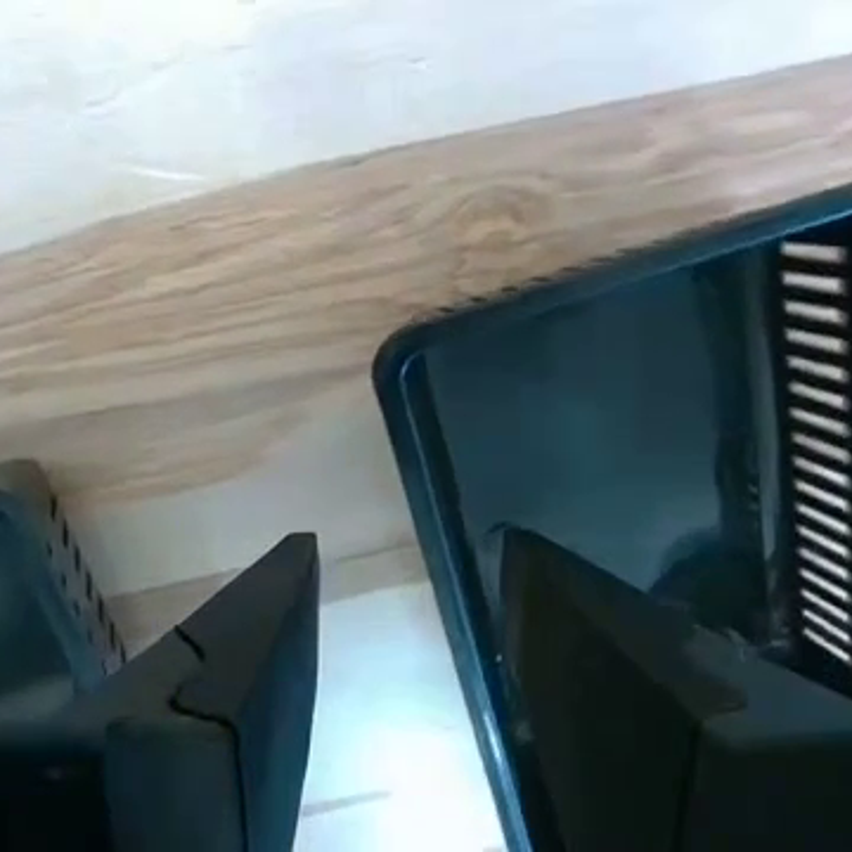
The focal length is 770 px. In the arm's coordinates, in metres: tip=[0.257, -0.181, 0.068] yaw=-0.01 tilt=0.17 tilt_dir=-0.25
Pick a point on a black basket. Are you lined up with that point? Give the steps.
Black basket: at (718, 410)
Going straight down, the gripper lands at: (327, 391)
Gap right in the picture: about 0.097 m
Gap up in the picture: about -0.007 m
Picture right, in the arm's axes = (cos(yaw), sin(yaw)) = (cos(-0.01), sin(-0.01)) = (1.000, -0.010)
Picture up, in the arm's axes = (-sin(yaw), cos(yaw)) = (0.010, 1.000)
Move = gap right * picture right + gap up * picture up = 0.097 * (1.000, -0.010) + (-0.007) * (0.010, 1.000) = (0.097, -0.008) m
New position = tip + move = (0.257, -0.181) + (0.097, -0.008) = (0.354, -0.189) m
Length of the move = sqrt(0.097^2 + (-0.008)^2) = 0.097 m
Lined up (within 0.02 m)? 0.097 >= 0.02, so no
